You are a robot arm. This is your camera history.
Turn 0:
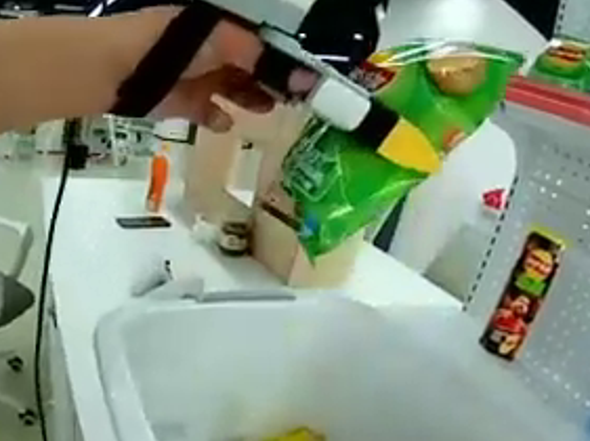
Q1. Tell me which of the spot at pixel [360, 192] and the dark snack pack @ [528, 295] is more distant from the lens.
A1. The dark snack pack @ [528, 295].

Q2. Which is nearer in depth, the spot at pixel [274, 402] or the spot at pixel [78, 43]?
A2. The spot at pixel [78, 43].

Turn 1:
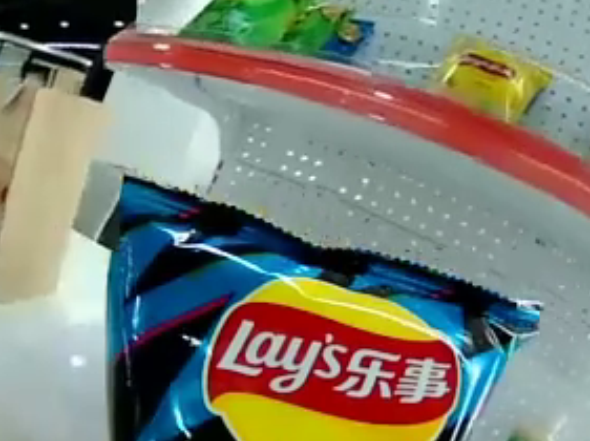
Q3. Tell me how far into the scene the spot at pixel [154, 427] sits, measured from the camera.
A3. 7.5 cm.

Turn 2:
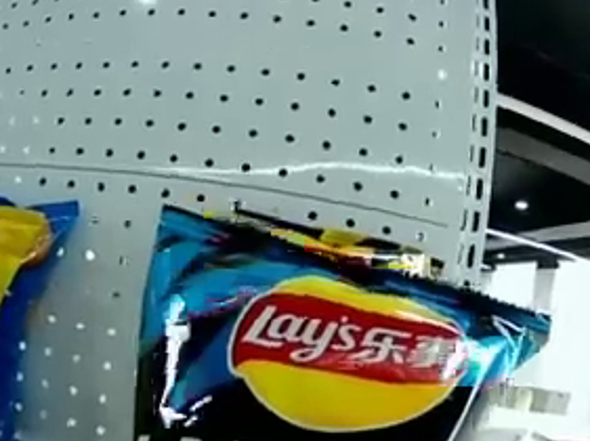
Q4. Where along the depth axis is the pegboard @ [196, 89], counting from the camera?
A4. 30.5 cm.

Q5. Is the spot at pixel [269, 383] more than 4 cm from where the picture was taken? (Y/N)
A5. Y.

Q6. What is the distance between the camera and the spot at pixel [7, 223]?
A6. 21.8 cm.

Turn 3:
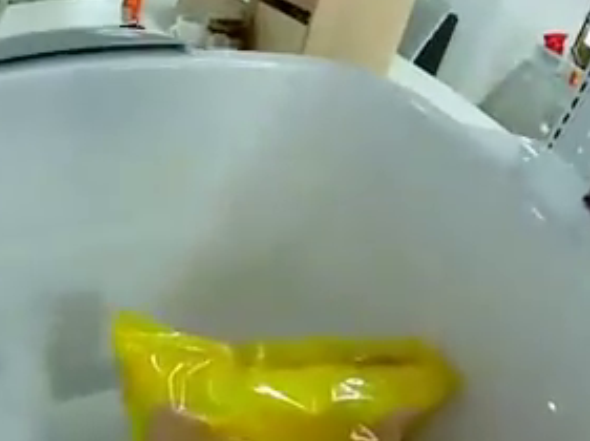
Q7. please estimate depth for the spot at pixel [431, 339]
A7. 16.2 cm.

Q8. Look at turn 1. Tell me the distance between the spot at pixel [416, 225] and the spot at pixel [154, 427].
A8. 54.5 cm.

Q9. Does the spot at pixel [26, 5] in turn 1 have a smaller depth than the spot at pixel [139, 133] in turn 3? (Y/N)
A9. N.

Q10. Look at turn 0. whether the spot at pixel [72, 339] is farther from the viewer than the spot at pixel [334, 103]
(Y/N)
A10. Y.

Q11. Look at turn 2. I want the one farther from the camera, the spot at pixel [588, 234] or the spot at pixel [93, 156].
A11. The spot at pixel [588, 234].

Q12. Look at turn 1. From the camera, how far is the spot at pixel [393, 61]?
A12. 61.3 cm.

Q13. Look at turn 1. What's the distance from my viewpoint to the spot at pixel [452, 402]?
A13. 8.0 cm.

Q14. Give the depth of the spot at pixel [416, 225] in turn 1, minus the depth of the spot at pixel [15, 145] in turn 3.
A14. 44.5 cm.

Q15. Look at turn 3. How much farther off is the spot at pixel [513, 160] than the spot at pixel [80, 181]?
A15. 21.4 cm.

